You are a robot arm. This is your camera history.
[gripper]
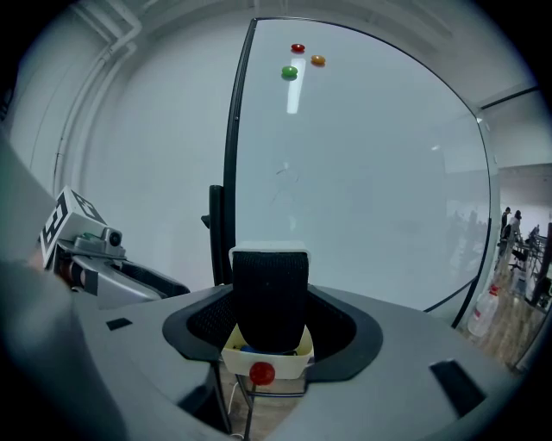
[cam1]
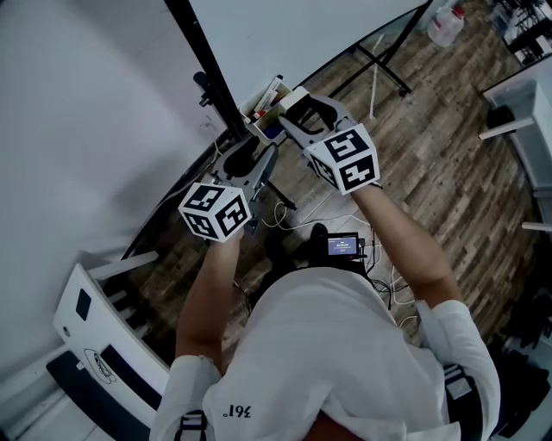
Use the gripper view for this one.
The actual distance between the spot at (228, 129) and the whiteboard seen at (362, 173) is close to 23 cm.
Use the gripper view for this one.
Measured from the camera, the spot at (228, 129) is 18 cm away.
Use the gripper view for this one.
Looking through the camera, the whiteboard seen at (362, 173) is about 18 cm away.
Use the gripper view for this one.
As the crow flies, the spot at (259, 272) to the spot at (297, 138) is 19 cm.
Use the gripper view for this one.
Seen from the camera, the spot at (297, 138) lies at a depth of 18 cm.
